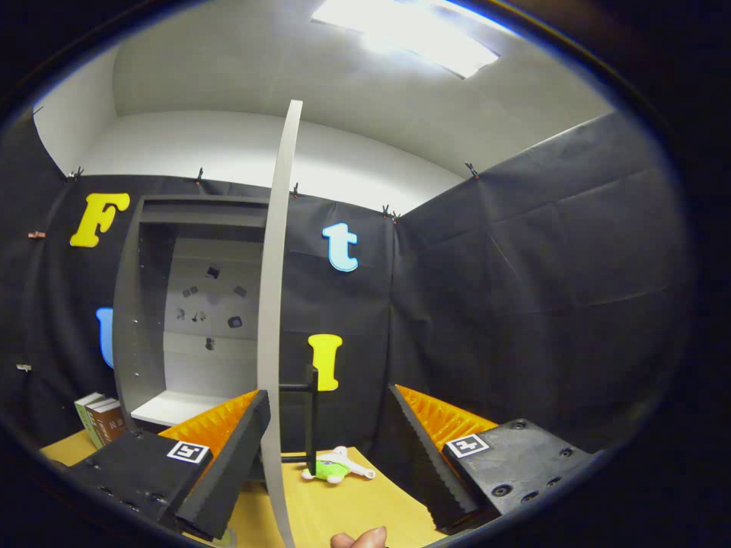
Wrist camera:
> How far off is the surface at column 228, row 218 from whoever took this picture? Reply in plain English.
25.8 centimeters from the camera.
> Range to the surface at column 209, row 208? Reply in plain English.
Roughly 25.1 centimeters from the viewpoint.
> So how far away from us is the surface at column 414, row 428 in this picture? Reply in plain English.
Maybe 8.6 centimeters.
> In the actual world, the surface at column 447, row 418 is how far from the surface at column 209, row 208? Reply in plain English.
It's about 32.4 centimeters.
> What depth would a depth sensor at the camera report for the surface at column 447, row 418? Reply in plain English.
Roughly 9.1 centimeters.
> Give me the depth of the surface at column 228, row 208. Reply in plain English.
26.0 centimeters.
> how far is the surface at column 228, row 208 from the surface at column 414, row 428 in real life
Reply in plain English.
It's about 30.6 centimeters.
